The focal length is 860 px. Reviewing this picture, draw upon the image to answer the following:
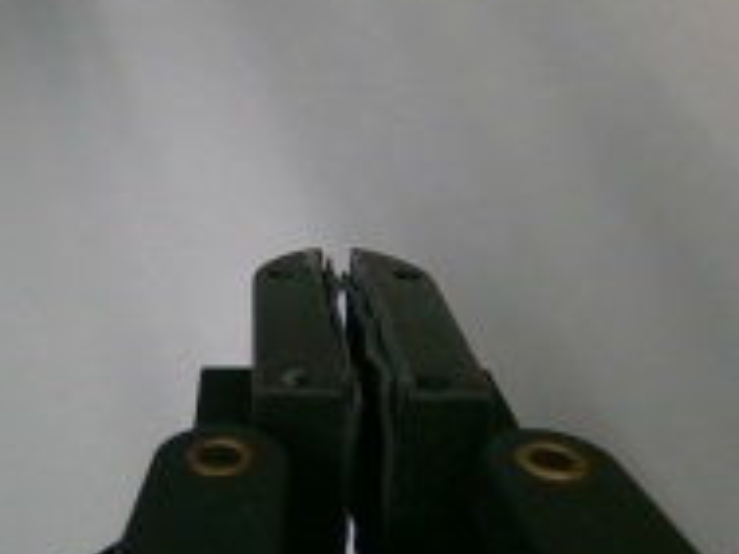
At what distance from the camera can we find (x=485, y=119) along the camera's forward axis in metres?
0.20

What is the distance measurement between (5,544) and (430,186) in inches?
4.64

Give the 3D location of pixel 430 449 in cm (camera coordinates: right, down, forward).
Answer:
(0.5, 1.5, 7.4)

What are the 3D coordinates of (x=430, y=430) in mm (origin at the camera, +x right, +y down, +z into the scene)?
(5, 13, 74)

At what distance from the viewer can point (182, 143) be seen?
0.658ft

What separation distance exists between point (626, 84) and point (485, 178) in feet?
0.13

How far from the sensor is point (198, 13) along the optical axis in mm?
214

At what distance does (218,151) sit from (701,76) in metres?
0.11

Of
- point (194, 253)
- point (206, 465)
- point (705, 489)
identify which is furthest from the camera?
point (194, 253)

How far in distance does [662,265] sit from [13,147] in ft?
0.50

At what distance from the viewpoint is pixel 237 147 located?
0.654ft

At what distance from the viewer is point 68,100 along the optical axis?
20.6cm

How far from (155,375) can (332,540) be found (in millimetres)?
113

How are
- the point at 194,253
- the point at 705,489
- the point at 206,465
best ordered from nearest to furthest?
the point at 206,465
the point at 705,489
the point at 194,253

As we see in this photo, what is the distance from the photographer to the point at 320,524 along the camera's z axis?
75mm

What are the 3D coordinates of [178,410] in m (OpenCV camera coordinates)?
(-0.040, 0.028, 0.176)

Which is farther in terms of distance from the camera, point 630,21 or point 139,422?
point 630,21

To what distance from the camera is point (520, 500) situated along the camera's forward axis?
6.5 centimetres

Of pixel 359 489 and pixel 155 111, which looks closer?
pixel 359 489

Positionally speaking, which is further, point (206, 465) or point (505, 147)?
point (505, 147)

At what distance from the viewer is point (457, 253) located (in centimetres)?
18.8

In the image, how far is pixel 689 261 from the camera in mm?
185

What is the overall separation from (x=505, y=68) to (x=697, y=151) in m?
0.04
